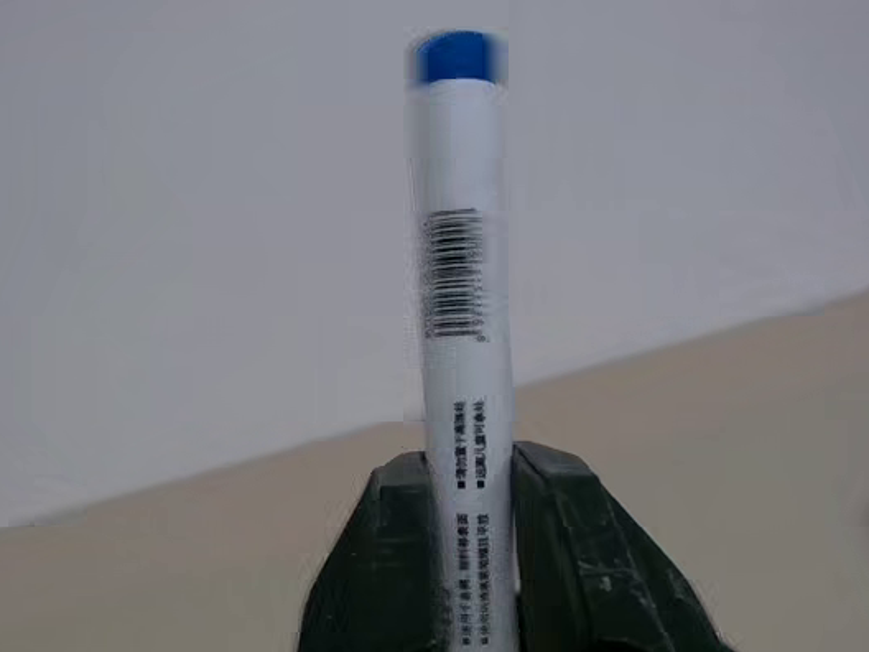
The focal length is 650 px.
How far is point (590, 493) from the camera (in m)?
0.076
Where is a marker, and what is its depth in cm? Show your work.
Location: (466, 374)
Opposite edges: (425, 397), (512, 394)
Size in pixels = √((512 − 425)² + (397 − 394)²) = 87 px
Real size ≈ 1.2 cm
Depth = focal length × real size ÷ size in pixels = 650 × 1.2 ÷ 87 = 9.0 cm
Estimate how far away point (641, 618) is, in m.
0.062
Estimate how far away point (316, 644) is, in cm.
6.3
